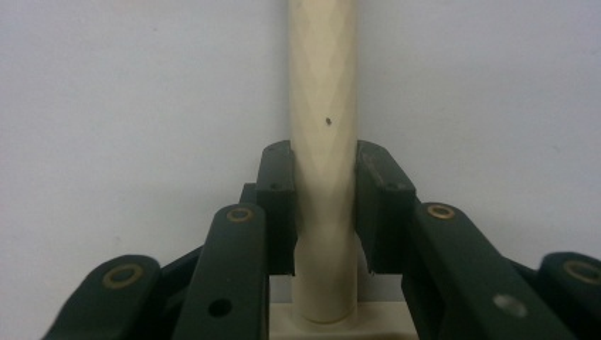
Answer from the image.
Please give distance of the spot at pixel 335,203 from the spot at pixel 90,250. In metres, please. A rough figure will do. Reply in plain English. Straight-line distance, the spot at pixel 335,203 to the spot at pixel 90,250: 0.09 m.
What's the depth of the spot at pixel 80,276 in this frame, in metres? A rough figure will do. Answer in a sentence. The spot at pixel 80,276 appears at a camera distance of 0.11 m.
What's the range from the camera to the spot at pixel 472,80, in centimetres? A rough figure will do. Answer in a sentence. The distance from the camera to the spot at pixel 472,80 is 11 cm.
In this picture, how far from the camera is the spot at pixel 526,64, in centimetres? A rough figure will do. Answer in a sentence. From where the picture was taken, the spot at pixel 526,64 is about 11 cm away.
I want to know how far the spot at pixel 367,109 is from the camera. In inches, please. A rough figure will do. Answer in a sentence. In this image, the depth of the spot at pixel 367,109 is roughly 4 in.
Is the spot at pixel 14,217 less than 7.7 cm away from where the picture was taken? no
